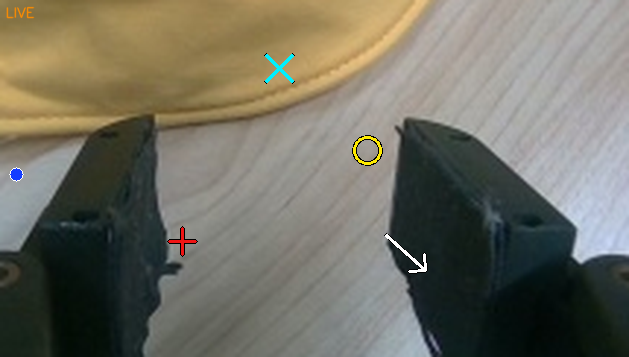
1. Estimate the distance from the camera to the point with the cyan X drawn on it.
The point with the cyan X drawn on it sits about 6.2 in away.
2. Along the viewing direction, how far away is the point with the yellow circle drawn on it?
Roughly 6.6 in from the viewpoint.
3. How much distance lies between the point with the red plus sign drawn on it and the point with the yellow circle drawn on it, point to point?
The distance is about 2.1 in.
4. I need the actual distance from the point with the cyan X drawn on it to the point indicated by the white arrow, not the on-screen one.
Around 3.0 in.
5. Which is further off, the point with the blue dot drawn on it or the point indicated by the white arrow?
The point with the blue dot drawn on it sits farther back.
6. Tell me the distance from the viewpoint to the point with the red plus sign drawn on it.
Roughly 6.1 in.
